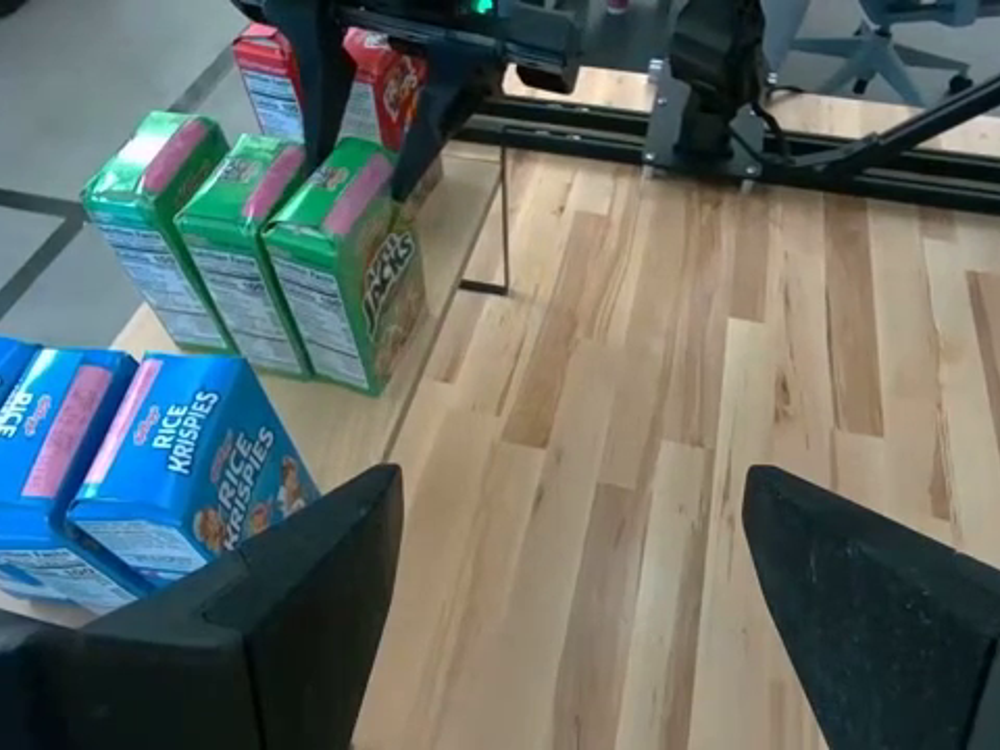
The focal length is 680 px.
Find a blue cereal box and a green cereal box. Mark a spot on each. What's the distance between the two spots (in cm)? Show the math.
Blue cereal box: pixel (198, 476), depth ≈ 23.8 cm
Green cereal box: pixel (138, 188), depth ≈ 32.3 cm
Offset across the image ≈ 14.5 cm
Depth offset = 32.3 - 23.8 = 8.5 cm
Distance = √(offset across the image² + depth offset²) = √(14.5² + 8.5²) = 16.8 cm
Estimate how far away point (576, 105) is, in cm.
79.9
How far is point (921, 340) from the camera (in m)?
0.606
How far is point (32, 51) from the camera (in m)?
2.553
